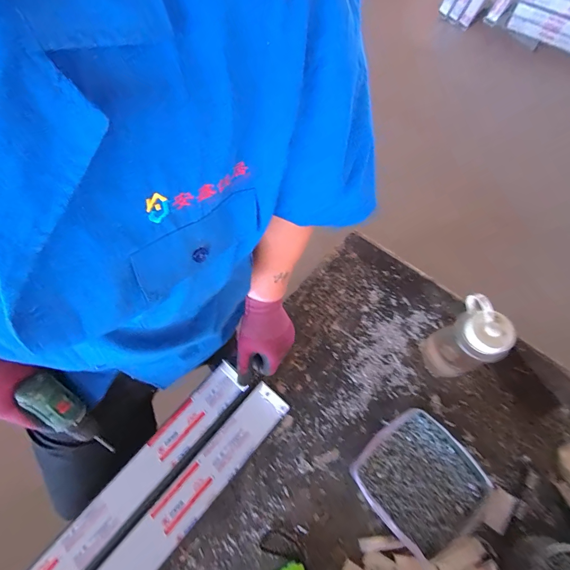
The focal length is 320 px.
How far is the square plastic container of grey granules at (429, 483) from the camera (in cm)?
59.7
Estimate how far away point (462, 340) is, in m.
0.57
